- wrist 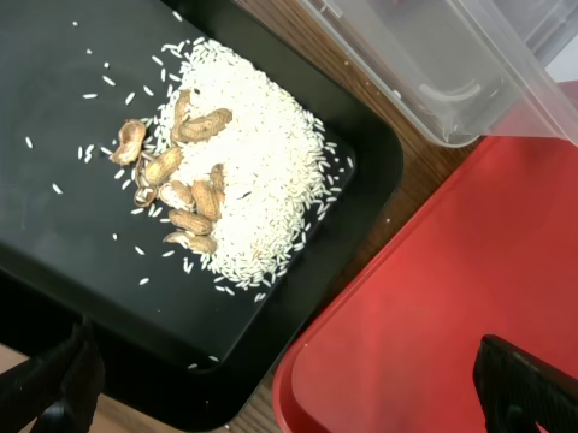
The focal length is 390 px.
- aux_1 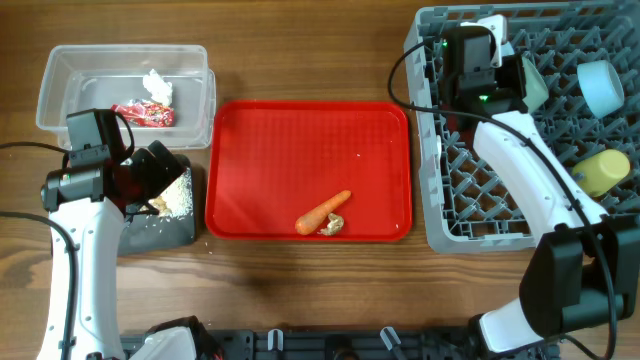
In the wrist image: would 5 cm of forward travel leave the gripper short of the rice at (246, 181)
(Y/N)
Y
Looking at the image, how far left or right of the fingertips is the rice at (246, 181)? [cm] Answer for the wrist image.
2 cm left
